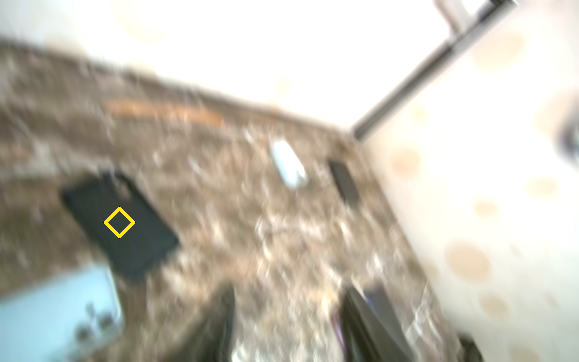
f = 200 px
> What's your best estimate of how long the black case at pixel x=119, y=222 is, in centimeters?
Approx. 15.1 centimeters.
